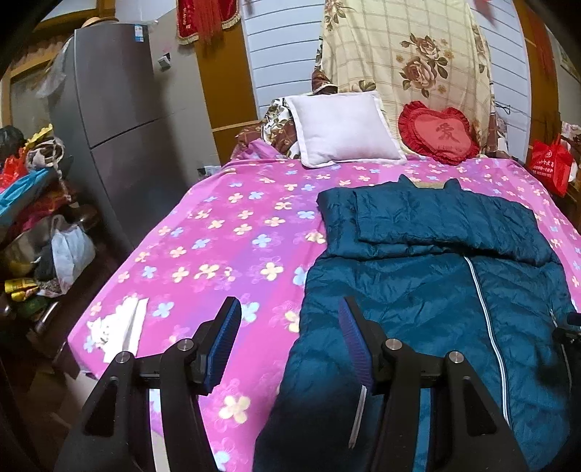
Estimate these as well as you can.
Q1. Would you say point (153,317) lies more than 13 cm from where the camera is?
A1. yes

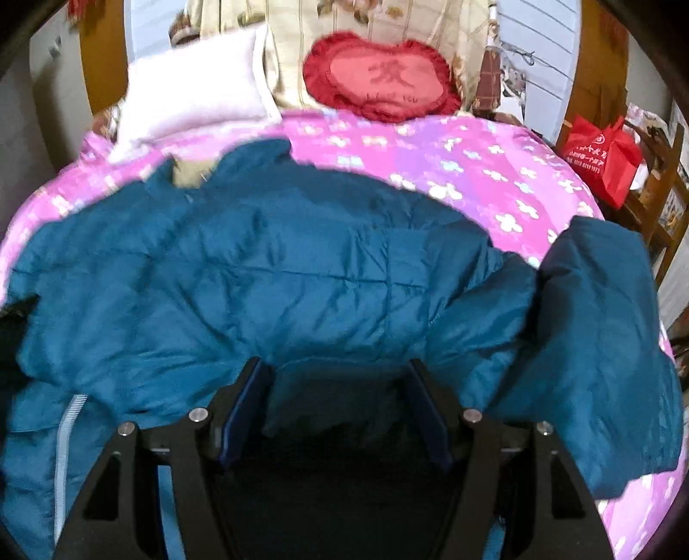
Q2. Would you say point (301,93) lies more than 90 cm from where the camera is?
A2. no

